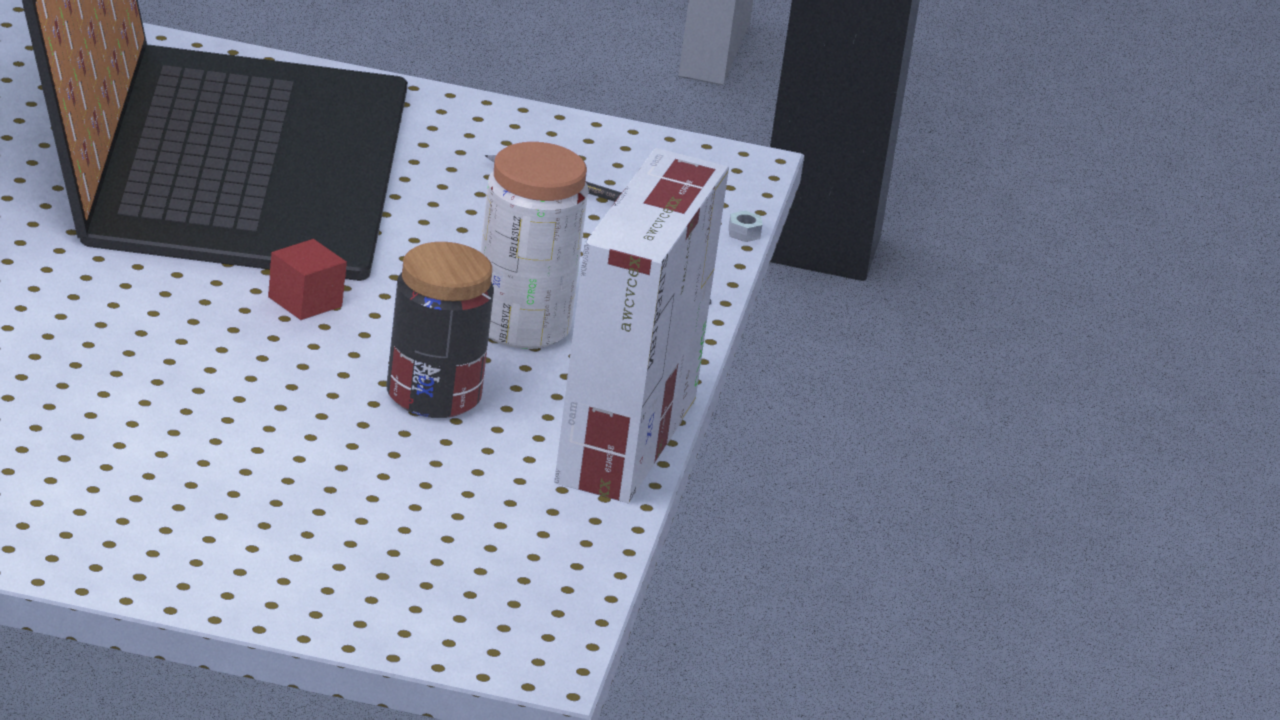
[INFO] the cube near column 307, row 279 camera depth: 3.50 m.
[INFO] camera depth of the box near column 640, row 324: 3.27 m.
[INFO] the jar near column 440, row 330 camera distance: 3.37 m.
[INFO] depth of the spot at column 69, row 237: 3.59 m.
[INFO] distance from camera to the spot at column 1186, row 447: 4.78 m.
[INFO] the spot at column 702, row 166 depth estimate: 3.37 m.
